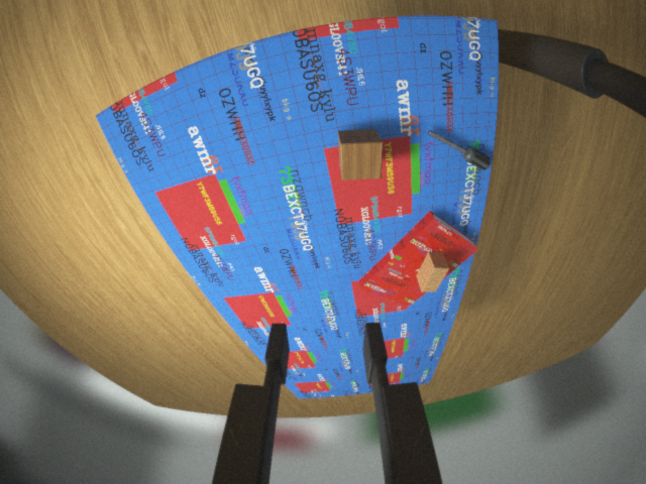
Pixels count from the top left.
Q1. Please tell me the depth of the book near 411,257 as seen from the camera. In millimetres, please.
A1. Around 483 millimetres.

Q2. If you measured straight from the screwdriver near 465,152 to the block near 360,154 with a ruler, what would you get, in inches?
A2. Around 6.5 inches.

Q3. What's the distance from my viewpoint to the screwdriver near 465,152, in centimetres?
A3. Around 35.0 centimetres.

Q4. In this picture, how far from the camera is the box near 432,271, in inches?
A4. Around 17.7 inches.

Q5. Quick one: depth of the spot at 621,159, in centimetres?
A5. Around 91.8 centimetres.

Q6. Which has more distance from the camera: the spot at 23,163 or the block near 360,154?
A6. The spot at 23,163.

